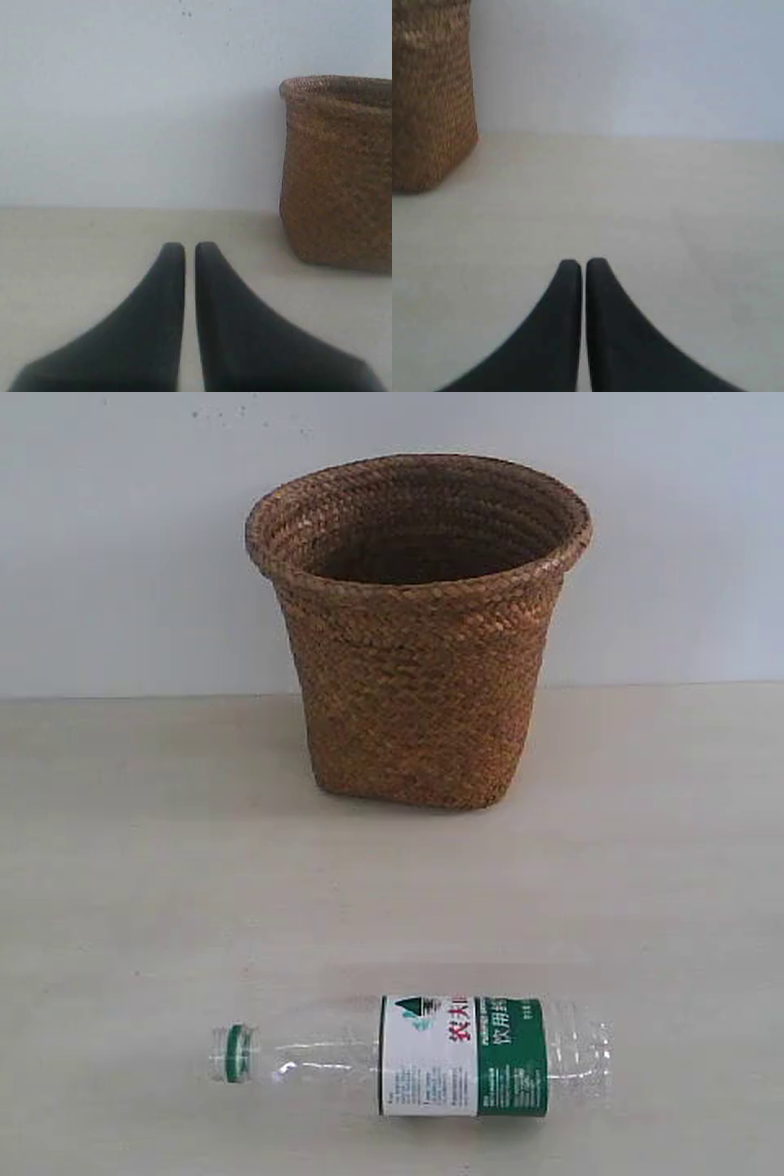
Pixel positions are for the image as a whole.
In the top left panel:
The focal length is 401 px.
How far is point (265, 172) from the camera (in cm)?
69.9
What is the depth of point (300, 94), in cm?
53.1
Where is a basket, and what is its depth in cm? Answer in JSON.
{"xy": [361, 171], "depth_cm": 48.8}
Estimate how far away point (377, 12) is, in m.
0.61
